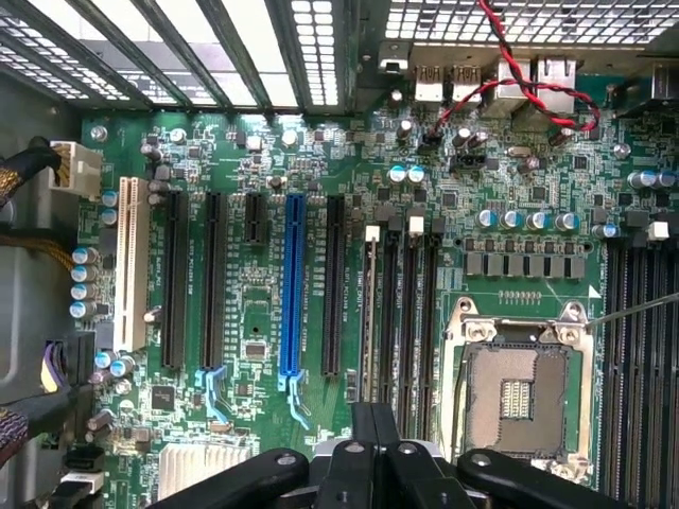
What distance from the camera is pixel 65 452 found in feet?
0.709

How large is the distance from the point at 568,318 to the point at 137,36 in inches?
9.04

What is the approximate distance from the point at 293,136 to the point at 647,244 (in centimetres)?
18.1

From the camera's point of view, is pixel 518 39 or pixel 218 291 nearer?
pixel 518 39

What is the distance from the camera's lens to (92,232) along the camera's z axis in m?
0.217

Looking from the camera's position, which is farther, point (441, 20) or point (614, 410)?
point (614, 410)

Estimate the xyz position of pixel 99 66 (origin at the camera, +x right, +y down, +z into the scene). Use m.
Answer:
(-0.099, -0.080, 0.171)

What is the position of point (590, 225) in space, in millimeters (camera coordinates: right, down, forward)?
(130, -18, 214)

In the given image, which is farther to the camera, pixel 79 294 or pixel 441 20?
pixel 79 294

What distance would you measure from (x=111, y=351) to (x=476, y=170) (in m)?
0.211

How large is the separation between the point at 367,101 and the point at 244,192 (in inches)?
3.14

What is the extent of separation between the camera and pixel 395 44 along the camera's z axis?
0.596 ft

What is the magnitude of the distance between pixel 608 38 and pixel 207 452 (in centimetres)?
26.5

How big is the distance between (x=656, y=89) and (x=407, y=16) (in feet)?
0.399

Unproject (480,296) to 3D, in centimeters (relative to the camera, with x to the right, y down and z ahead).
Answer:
(7.3, 1.9, 21.5)

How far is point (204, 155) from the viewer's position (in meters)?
0.218

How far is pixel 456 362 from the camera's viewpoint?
21.4 cm

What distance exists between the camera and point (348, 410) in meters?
0.216

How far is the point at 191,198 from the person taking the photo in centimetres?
21.8

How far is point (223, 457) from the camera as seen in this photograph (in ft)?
0.695

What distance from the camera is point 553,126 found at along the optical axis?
0.682ft
